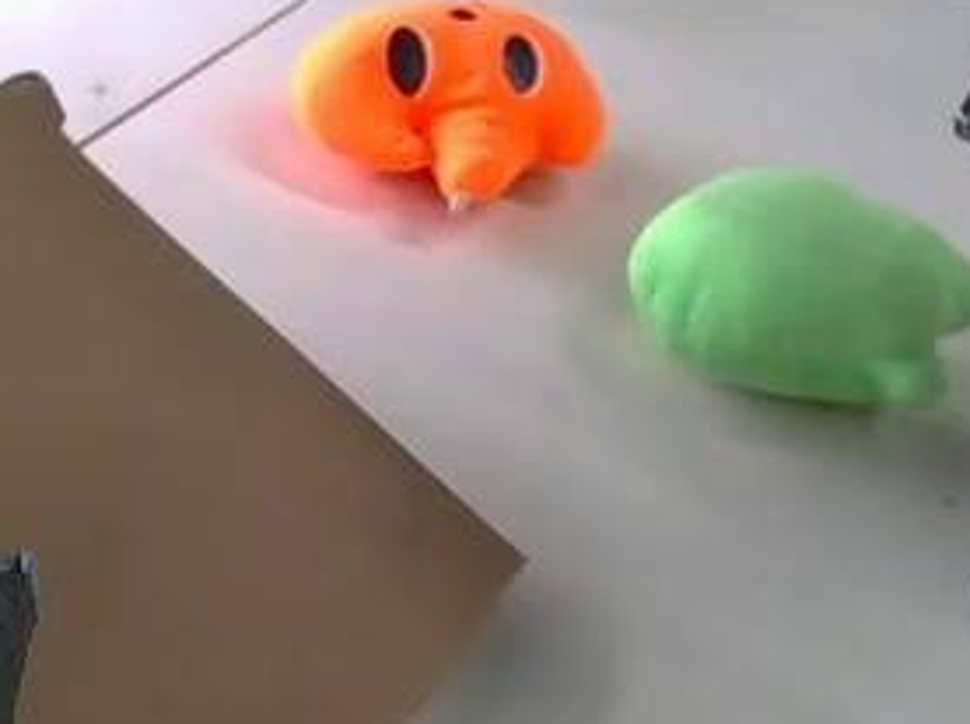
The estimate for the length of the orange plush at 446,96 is 10 cm.
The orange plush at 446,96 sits 43 cm from the camera.
